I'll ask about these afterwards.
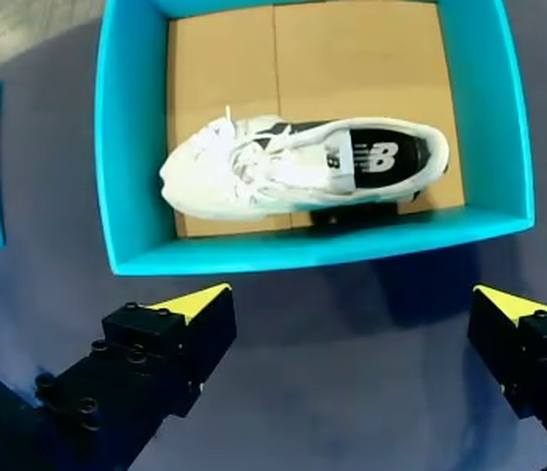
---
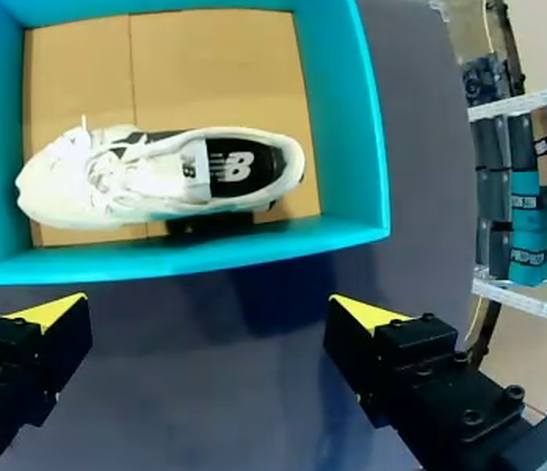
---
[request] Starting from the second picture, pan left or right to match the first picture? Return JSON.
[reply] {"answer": "left"}
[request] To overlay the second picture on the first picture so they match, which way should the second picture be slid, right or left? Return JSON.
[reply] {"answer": "right"}
